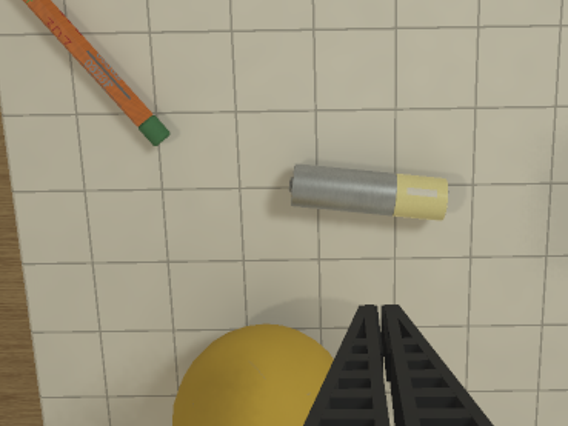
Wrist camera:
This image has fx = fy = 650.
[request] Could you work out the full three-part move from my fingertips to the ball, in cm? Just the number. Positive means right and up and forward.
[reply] (-4.2, -6.4, +6.0)
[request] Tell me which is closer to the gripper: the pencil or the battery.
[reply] battery
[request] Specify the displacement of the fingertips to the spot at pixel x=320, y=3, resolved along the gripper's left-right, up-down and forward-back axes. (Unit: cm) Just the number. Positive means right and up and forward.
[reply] (-1.7, +7.0, +12.6)
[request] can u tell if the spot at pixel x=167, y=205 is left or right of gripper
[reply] left
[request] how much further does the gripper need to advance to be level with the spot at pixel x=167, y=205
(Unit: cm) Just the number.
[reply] 12.2
